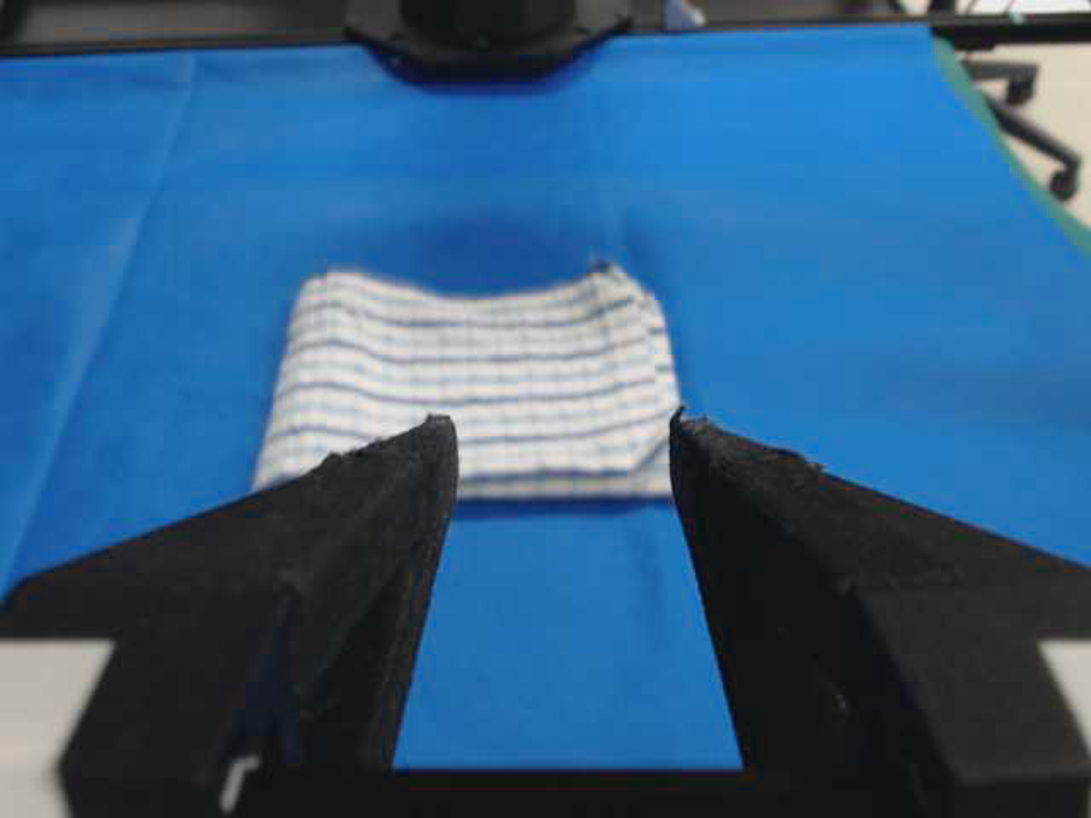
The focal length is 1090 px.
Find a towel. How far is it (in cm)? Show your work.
Pixel: (554, 382)
Edge pixels: (278, 380), (675, 380)
Span in the image = 675 − 278 = 397 px
True span ≈ 18.2 cm
Distance = focal length × true span ÷ span in the image = 1090 × 18.2 ÷ 397 = 50.0 cm
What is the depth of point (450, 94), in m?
0.73
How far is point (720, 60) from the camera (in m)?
0.76
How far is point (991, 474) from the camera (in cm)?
46.5
